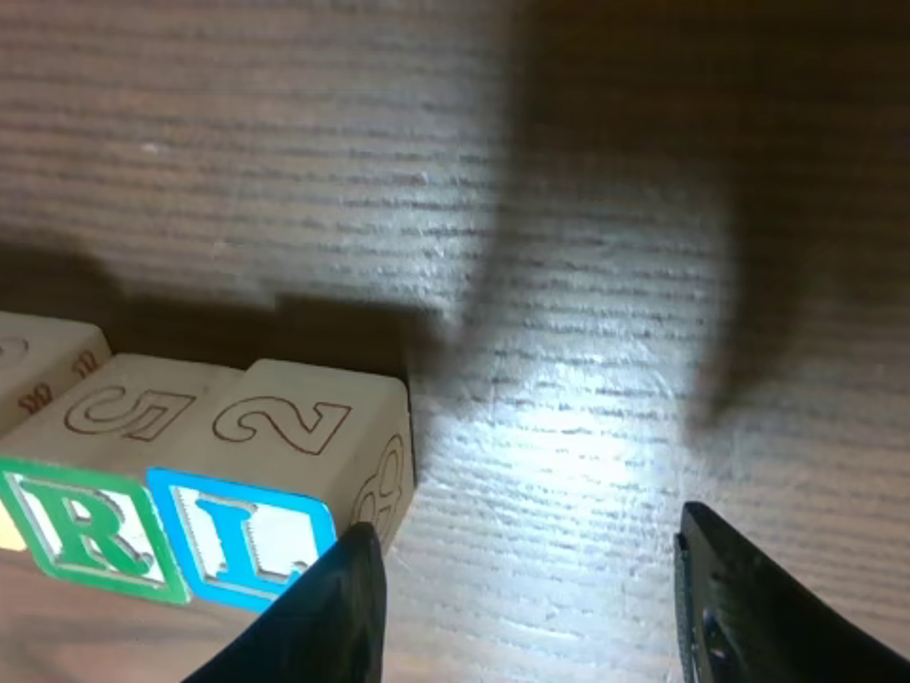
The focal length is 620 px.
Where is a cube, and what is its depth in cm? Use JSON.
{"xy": [72, 458], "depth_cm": 9.5}
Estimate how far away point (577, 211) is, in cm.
9.0
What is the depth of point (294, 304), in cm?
10.7
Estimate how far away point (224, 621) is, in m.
0.165
